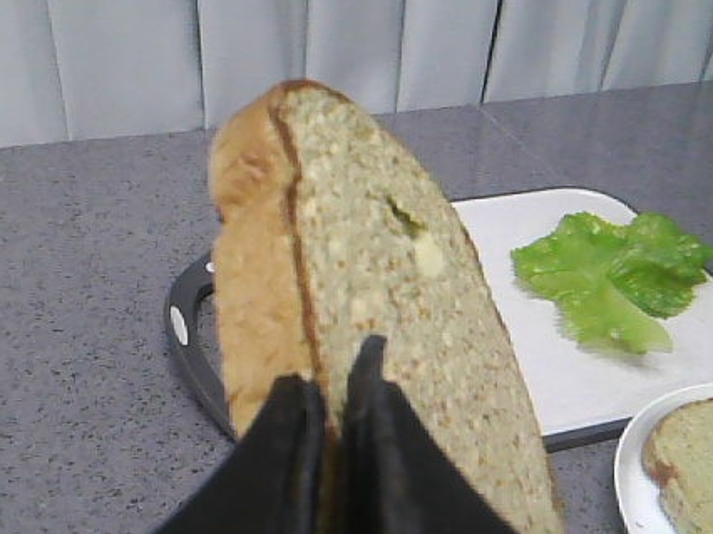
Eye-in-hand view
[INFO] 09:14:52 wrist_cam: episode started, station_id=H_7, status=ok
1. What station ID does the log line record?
The log line records the station ID H_7.
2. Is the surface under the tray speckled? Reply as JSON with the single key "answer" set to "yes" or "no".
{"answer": "yes"}
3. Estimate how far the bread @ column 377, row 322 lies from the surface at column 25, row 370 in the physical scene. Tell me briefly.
Straight line: 375 millimetres.
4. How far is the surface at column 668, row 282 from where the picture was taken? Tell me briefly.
Maybe 537 millimetres.
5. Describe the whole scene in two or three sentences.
A dark gripper holds a slice of bread up close to the camera above a speckled grey surface. Behind it is a white cutting board or tray with a dark edge, with a piece of green lettuce on it, and a white plate with a bread-like slice sits at the lower right. Pale, pleated curtain-like material hangs in the background.
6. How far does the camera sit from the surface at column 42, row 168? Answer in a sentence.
The depth is 666 millimetres.
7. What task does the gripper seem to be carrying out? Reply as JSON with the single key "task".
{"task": "making a sandwich"}
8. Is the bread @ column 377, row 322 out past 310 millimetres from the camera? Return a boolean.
false
